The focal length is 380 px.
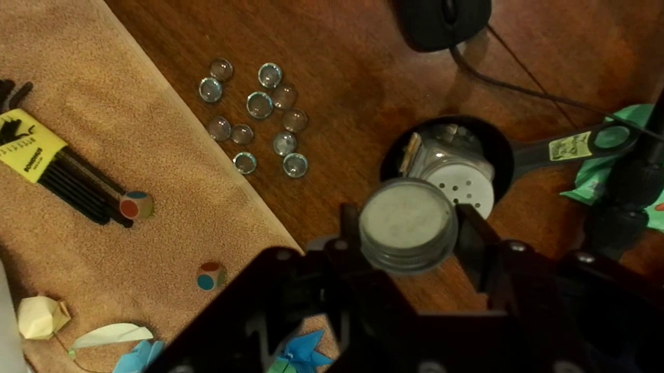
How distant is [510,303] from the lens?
9.6cm

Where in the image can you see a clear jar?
[464, 186]

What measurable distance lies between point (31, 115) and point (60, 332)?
0.227 metres

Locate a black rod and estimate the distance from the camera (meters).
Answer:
(635, 191), 0.255 meters

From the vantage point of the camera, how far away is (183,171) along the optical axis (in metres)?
0.330

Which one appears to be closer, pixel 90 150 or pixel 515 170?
pixel 515 170

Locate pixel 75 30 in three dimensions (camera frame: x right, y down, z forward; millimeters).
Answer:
(-207, -126, 305)

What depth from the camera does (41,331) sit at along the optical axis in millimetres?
359

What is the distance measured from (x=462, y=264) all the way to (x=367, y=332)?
0.278ft

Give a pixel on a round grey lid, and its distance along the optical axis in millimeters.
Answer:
[404,228], 167 millimeters

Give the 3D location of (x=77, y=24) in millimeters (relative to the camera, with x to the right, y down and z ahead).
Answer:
(-205, -131, 303)

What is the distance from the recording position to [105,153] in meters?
0.333

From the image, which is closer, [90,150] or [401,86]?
[401,86]

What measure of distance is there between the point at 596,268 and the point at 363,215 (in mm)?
88

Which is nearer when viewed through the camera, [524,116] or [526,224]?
[524,116]

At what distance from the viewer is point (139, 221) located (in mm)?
351

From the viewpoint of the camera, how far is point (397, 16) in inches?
10.98

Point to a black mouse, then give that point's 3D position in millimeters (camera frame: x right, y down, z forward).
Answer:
(446,23), at (75, -112, 258)

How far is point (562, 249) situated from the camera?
318 mm

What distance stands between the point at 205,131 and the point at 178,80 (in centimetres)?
4.5

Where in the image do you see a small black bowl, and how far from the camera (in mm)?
(392, 167), 285 mm

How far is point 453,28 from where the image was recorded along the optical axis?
0.851 ft
